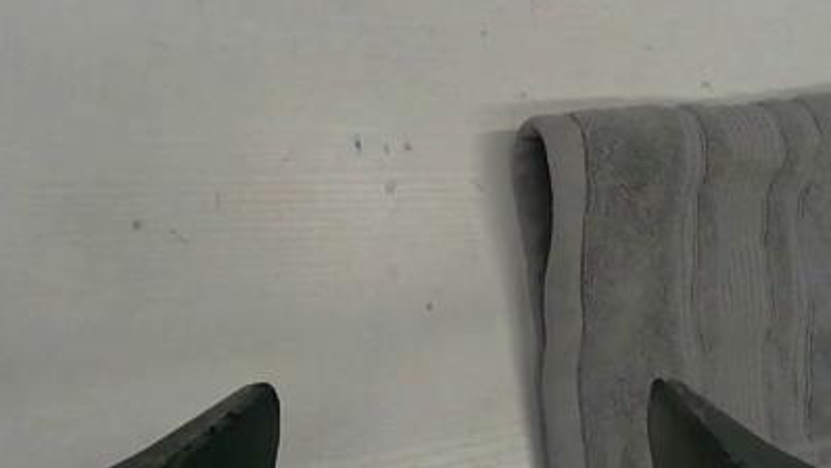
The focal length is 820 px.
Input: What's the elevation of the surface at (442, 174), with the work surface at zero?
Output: roughly 0.000 m
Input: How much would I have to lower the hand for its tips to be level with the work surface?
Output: roughly 0.143 m
